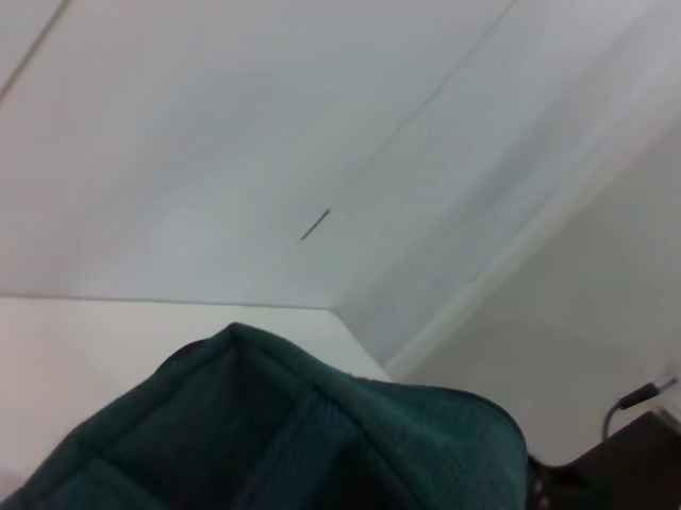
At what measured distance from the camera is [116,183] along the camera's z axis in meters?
0.439

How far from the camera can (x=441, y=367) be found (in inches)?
67.89

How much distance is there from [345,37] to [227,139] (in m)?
0.115

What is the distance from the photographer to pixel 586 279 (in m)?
1.608

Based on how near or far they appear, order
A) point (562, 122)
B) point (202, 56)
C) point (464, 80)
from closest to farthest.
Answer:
point (202, 56)
point (464, 80)
point (562, 122)

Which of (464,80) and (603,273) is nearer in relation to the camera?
(464,80)

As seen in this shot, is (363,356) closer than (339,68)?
No

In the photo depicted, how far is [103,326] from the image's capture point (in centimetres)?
51.3

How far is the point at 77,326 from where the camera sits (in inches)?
19.24

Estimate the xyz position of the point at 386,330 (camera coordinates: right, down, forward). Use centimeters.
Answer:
(10.2, 14.1, 124.2)

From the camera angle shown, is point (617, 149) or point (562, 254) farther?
point (562, 254)

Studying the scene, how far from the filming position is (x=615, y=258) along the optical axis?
158.6 cm

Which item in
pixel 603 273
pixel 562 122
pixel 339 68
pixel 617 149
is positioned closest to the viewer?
pixel 339 68

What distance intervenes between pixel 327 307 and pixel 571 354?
929 millimetres

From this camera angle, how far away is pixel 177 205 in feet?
1.649

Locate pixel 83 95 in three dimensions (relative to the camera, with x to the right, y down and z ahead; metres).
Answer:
(-0.140, -0.092, 0.367)

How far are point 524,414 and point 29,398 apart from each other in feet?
4.707

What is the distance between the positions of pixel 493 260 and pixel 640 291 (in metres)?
0.432

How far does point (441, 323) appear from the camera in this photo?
60.20 inches

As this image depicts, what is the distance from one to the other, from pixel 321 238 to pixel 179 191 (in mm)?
259

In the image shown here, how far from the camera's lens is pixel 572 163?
1197 mm

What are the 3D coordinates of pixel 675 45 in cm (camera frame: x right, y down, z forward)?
(55.0, -34.4, 105.4)

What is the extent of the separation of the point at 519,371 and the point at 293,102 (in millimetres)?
1321
